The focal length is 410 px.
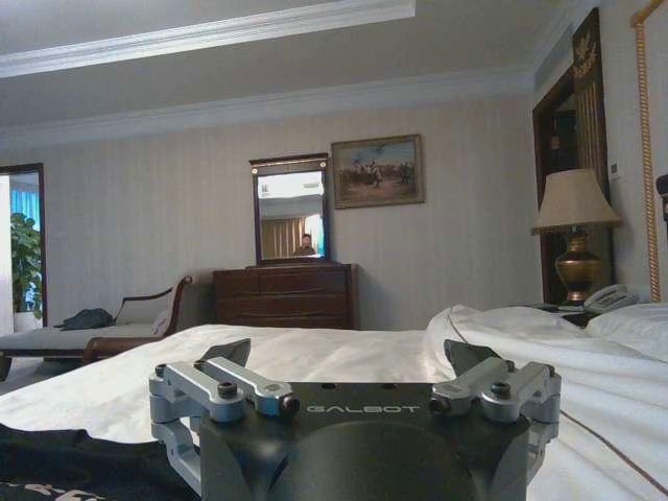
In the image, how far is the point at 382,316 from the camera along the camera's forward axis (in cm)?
359.9

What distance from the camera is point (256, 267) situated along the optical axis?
133.95 inches

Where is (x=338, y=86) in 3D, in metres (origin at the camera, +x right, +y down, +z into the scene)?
(0.103, -1.503, 3.659)

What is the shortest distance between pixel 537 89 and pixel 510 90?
0.21 metres

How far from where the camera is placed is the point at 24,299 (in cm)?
511.1

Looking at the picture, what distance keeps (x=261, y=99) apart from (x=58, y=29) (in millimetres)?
1600

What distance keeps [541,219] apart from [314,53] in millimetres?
2019

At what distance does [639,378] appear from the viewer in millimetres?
561

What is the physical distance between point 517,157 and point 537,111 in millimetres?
381

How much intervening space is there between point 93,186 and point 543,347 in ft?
14.61

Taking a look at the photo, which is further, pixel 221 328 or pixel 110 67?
pixel 110 67

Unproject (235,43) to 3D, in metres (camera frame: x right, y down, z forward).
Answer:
(-0.647, -1.488, 2.879)

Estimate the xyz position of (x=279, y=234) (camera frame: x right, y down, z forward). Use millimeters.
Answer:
(-438, -178, 3754)

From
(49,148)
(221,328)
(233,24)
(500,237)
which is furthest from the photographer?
(49,148)

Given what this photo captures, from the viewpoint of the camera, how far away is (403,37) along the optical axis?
114.38 inches

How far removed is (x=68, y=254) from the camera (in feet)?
13.67

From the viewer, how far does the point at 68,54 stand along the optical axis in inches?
120.02

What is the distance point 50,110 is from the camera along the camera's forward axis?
3.84m

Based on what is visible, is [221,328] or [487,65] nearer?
[221,328]

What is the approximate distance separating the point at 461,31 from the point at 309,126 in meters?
1.48

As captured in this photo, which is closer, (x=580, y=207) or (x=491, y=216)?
(x=580, y=207)

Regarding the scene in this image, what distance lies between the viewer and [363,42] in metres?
2.96

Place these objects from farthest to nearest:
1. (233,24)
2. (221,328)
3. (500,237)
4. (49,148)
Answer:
(49,148), (500,237), (233,24), (221,328)
